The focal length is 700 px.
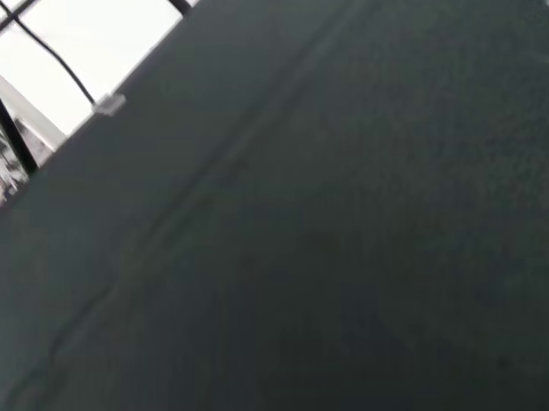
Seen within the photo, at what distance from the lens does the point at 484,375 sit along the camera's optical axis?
19.3 cm

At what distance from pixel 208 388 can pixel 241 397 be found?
1.9 centimetres

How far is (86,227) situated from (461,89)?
0.24m

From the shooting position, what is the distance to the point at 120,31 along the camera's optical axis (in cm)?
228.5

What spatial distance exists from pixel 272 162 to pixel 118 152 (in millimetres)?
175

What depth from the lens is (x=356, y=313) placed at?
23.8 centimetres

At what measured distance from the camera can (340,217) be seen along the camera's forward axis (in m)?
0.28

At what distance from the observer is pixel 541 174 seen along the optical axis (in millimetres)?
230

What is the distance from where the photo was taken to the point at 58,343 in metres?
0.35

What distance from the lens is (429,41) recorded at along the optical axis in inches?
13.03

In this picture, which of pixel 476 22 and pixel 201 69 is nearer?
pixel 476 22

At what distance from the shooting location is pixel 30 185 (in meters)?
0.55

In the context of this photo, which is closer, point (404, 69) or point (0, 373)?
point (404, 69)

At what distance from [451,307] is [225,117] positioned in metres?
0.23

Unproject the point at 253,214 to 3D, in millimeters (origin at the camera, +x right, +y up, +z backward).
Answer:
(-10, -4, -321)

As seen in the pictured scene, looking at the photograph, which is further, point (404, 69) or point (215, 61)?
point (215, 61)

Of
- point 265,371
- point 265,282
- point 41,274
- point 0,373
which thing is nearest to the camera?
point 265,371

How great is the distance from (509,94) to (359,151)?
66mm

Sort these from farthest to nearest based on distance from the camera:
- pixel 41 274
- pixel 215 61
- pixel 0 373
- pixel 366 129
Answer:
pixel 215 61
pixel 41 274
pixel 0 373
pixel 366 129

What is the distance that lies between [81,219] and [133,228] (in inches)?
2.67

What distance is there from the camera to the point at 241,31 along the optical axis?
1.634 ft

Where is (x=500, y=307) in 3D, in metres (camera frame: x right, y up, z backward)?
(0.065, -0.030, -0.205)

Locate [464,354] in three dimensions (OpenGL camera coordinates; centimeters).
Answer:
(5.4, -4.3, -20.1)
